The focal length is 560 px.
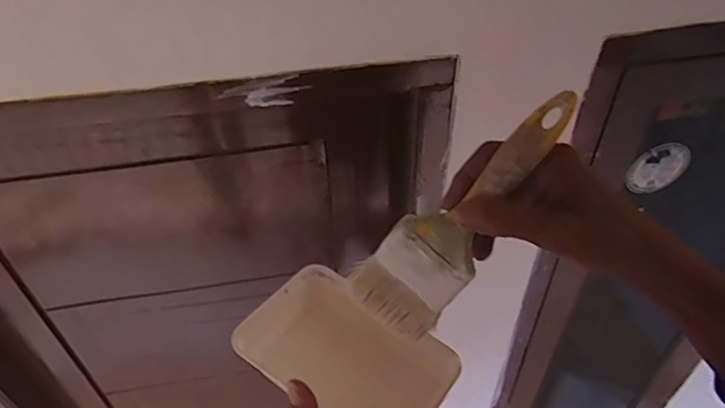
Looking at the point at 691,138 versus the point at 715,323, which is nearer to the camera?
the point at 715,323

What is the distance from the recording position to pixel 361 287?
15.81 inches

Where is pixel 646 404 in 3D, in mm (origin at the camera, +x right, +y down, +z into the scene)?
(880, 623, 1731)

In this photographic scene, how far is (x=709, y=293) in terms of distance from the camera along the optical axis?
1.205ft

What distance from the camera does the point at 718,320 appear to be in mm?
373

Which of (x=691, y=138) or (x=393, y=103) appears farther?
(x=691, y=138)

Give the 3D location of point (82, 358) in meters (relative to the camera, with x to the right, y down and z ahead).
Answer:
(-0.589, 0.325, 1.172)

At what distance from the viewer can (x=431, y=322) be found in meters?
0.391

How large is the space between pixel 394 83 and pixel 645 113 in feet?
1.314

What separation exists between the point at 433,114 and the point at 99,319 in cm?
77.0

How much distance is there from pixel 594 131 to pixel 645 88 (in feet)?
0.305

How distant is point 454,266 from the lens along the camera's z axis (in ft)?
1.230

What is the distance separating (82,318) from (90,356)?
136mm

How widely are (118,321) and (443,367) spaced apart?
84.2 centimetres

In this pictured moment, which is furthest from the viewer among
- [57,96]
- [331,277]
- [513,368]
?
[513,368]

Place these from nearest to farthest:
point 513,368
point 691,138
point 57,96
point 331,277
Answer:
point 331,277, point 57,96, point 691,138, point 513,368

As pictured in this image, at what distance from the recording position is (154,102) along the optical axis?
724 mm

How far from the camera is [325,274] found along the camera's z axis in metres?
0.519

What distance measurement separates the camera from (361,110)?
0.763 m

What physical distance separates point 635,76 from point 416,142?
1.059ft

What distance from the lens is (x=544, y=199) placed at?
350mm

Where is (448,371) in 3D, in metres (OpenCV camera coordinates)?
(0.073, 0.141, 0.471)
